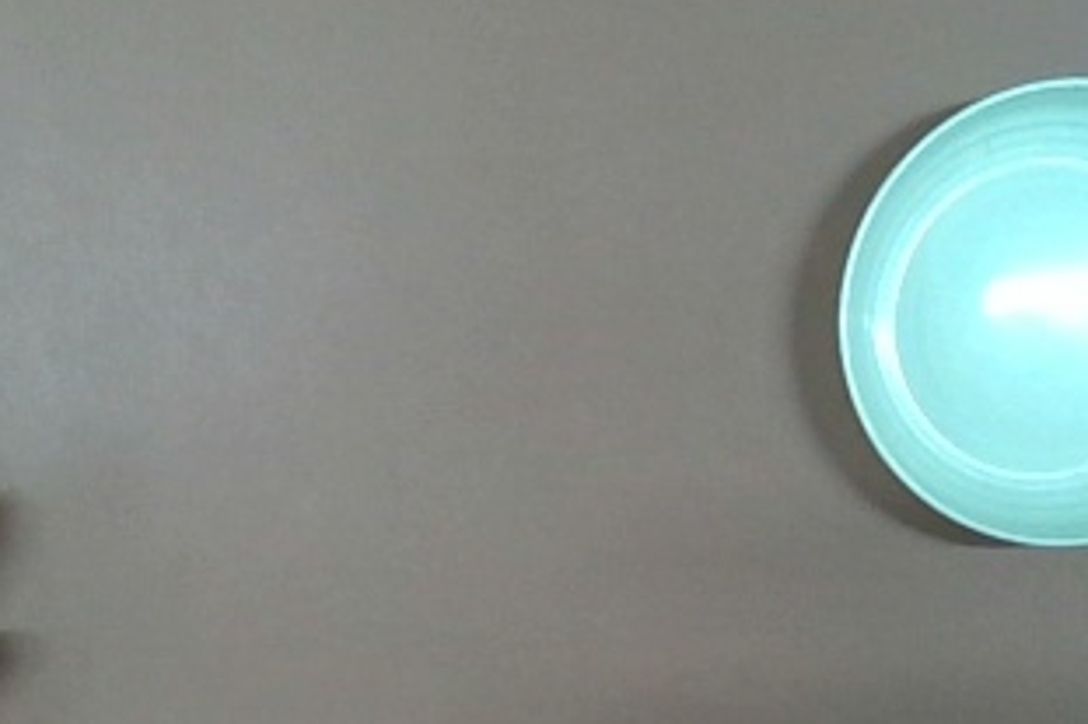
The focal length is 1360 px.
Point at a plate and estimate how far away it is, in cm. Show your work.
Location: (1072, 278)
Opposite edges: (1070, 78), (1070, 543)
Size in the image = 543 − 78 = 465 px
True size ≈ 19.8 cm
Distance = focal length × true size ÷ size in the image = 1360 × 19.8 ÷ 465 = 57.9 cm
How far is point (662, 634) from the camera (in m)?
0.618
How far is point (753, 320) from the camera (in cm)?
60.2
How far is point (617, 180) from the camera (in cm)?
59.6
